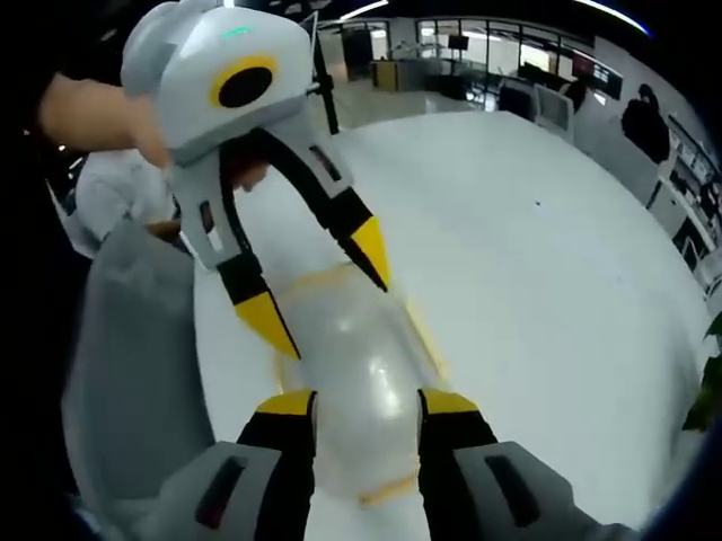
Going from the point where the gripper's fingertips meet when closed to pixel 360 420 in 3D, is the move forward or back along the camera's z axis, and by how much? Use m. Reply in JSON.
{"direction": "forward", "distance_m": 0.065}

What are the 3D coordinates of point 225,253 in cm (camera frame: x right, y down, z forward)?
(-7.0, -1.2, 10.5)

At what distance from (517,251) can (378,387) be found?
0.25 m

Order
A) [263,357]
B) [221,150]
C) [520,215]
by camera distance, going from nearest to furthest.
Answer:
[221,150] < [263,357] < [520,215]

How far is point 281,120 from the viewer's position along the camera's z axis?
0.340ft

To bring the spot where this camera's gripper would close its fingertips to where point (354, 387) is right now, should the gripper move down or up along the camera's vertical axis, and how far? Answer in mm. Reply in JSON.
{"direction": "down", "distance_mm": 50}

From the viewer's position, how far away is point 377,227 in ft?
0.46

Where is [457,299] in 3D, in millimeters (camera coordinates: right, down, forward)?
(104, 24, 253)

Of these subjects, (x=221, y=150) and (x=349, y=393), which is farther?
(x=349, y=393)

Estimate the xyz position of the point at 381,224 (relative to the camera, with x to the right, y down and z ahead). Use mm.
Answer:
(25, -75, 333)

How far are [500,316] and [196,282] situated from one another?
1.402 feet

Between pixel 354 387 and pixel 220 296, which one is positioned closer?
pixel 354 387

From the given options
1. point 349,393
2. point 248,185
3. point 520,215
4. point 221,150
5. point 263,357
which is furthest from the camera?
point 520,215

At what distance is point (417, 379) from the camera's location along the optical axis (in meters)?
0.21

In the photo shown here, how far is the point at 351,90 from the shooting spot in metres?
3.73

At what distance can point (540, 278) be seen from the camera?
0.25 m

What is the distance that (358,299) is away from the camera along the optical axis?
0.880 ft

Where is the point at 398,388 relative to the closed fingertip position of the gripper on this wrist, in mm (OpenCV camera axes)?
(21, 49, 79)

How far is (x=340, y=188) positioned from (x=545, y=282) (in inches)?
11.18

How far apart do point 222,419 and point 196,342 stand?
4.54 inches

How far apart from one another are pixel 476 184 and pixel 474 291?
23.4cm

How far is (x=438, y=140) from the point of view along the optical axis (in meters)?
0.50

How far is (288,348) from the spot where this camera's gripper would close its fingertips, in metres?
0.06

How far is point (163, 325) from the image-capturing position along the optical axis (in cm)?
24.0

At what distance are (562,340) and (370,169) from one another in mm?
426

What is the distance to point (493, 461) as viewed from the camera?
47 mm
